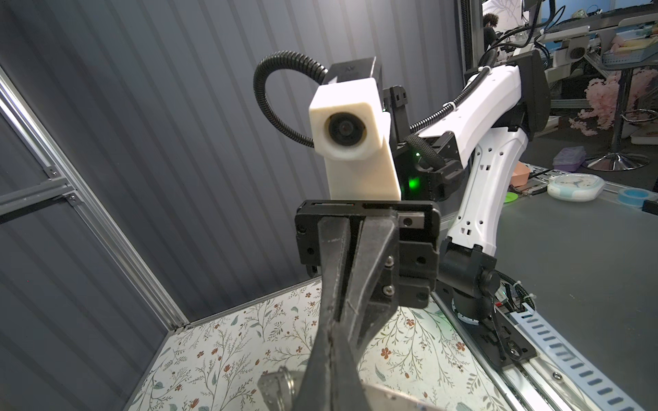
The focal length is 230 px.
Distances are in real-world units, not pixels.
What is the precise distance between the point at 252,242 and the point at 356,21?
591 mm

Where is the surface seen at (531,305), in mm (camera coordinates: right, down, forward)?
(367, 170, 419)

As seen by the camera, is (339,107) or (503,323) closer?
(339,107)

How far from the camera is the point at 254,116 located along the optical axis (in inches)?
22.11

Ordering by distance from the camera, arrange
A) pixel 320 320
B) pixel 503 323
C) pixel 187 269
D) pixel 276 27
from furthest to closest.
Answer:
pixel 187 269 → pixel 276 27 → pixel 503 323 → pixel 320 320

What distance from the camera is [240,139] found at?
1.890ft

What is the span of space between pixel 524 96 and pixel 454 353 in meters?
0.396

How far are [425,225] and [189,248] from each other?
699mm

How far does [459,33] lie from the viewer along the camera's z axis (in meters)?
0.559

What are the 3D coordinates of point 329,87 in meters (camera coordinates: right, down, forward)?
(0.000, -0.056, 0.116)

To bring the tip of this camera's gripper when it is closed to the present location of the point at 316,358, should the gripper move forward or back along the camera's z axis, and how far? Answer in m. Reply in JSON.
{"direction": "back", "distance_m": 0.020}

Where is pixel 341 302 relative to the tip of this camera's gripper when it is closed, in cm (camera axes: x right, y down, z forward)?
(0.7, -0.6, 2.1)

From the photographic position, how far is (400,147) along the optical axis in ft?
0.766

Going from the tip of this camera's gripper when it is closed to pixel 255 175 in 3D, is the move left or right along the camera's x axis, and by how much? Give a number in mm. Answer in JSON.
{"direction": "left", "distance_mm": 195}

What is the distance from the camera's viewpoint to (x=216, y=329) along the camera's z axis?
62.8 cm

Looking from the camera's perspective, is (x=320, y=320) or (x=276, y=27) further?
(x=276, y=27)

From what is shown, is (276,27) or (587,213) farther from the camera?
(587,213)

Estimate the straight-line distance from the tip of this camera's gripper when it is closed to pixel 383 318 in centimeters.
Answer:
6.3

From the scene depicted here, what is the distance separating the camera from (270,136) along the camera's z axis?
58.3 cm

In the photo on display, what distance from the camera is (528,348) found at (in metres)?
0.358

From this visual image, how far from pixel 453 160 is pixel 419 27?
17.82 inches

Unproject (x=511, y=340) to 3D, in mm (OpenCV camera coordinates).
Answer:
(285, 197, 360)

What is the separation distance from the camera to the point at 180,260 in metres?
0.675

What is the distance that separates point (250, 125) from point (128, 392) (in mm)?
667

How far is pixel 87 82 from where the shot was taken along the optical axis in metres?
0.502

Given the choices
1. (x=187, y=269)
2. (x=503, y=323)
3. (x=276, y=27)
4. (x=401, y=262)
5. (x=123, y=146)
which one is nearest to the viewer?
(x=401, y=262)

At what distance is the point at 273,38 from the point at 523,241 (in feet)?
2.383
